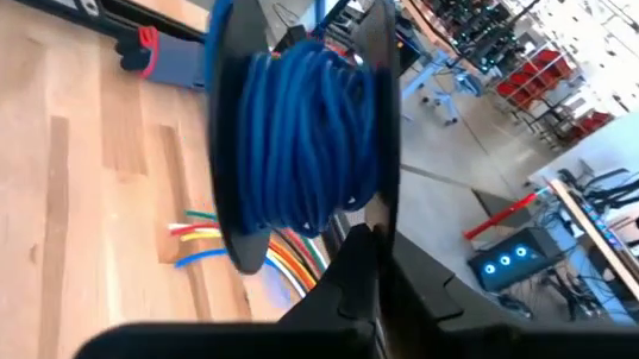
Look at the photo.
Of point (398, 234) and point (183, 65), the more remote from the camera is point (183, 65).
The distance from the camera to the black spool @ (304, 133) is ninety-six millimetres.
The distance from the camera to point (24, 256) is two hundred ninety-nine millimetres.
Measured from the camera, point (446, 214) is three thousand eighty-two millimetres away.
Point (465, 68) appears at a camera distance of three thousand four hundred seventy-four millimetres.
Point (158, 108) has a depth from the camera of four hundred eighty-two millimetres.
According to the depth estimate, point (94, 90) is four hundred thirty-three millimetres from the camera.
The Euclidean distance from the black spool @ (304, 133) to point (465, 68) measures three thousand seven hundred eighty-one millimetres.
